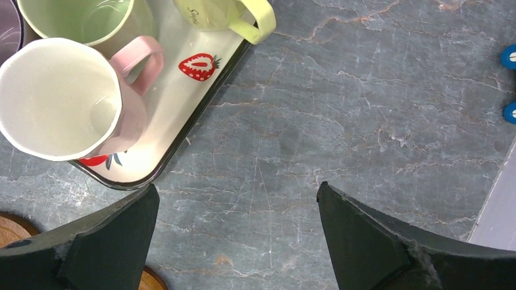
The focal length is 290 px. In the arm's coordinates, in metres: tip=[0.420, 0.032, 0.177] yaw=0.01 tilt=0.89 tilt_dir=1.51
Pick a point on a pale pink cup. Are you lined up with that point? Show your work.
Pale pink cup: pixel (70, 114)
Spot straight below the gripper: (225, 174)
Error right in the picture ≈ -0.139 m
Error up in the picture ≈ 0.055 m
Picture right, in the arm's axes = (cos(yaw), sin(yaw)) = (cos(0.01), sin(0.01)) = (1.000, 0.010)
Picture up, in the arm's axes = (-sin(yaw), cos(yaw)) = (-0.010, 1.000)
Move = error right * picture right + error up * picture up = -0.139 * (1.000, 0.010) + 0.055 * (-0.010, 1.000) = (-0.140, 0.054) m
New position = tip + move = (0.420, 0.032) + (-0.140, 0.054) = (0.280, 0.086) m
Length of the move = sqrt((-0.140)^2 + 0.054^2) = 0.150 m
Lined up (within 0.02 m)? 0.150 >= 0.02, so no
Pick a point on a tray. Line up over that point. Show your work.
Tray: pixel (181, 93)
Spot straight below the gripper: (225, 174)
Error right in the picture ≈ -0.048 m
Error up in the picture ≈ 0.087 m
Picture right, in the arm's axes = (cos(yaw), sin(yaw)) = (cos(0.01), sin(0.01)) = (1.000, 0.010)
Picture up, in the arm's axes = (-sin(yaw), cos(yaw)) = (-0.010, 1.000)
Move = error right * picture right + error up * picture up = -0.048 * (1.000, 0.010) + 0.087 * (-0.010, 1.000) = (-0.049, 0.087) m
New position = tip + move = (0.420, 0.032) + (-0.049, 0.087) = (0.371, 0.119) m
Length of the move = sqrt((-0.049)^2 + 0.087^2) = 0.100 m
Lined up before moving (within 0.02 m)? 0.100 >= 0.02, so no
